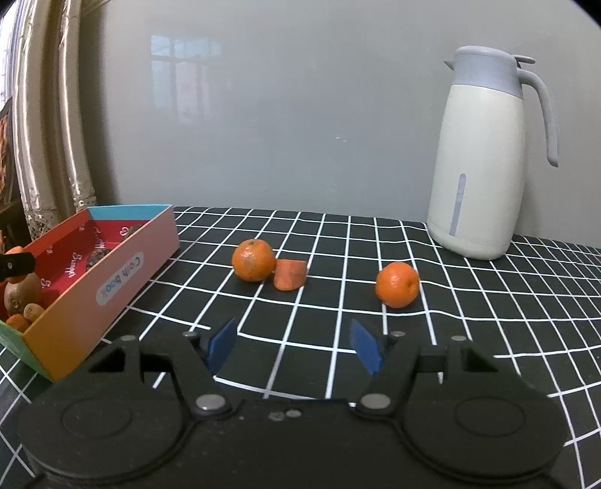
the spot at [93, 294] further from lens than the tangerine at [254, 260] no
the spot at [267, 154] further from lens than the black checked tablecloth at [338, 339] yes
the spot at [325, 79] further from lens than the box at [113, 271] yes
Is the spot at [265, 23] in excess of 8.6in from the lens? yes
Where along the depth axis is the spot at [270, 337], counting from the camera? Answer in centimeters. 20.7cm
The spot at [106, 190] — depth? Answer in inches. 21.8in
